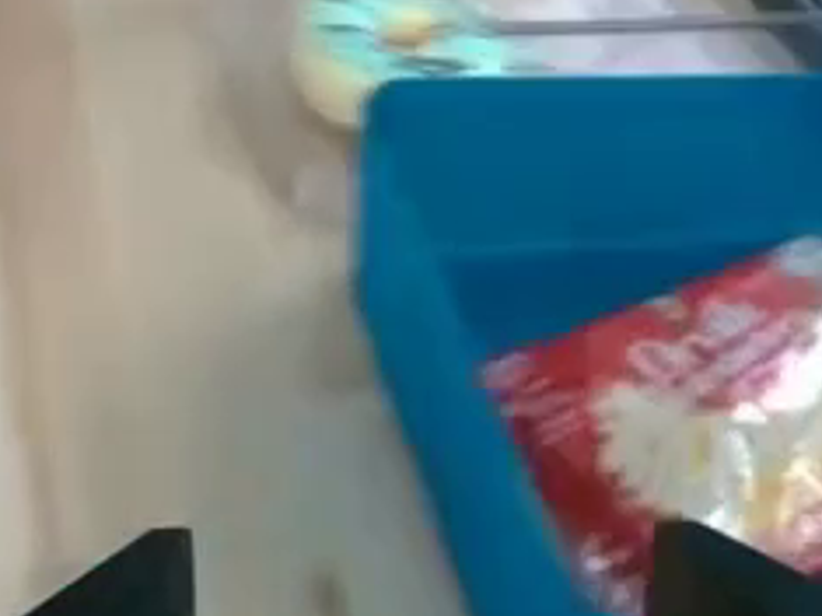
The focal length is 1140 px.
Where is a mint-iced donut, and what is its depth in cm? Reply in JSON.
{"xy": [390, 29], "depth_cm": 40.8}
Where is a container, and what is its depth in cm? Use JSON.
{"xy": [561, 190], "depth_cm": 38.1}
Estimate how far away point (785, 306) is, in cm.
36.0
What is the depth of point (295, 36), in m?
0.416
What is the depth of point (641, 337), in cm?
34.5
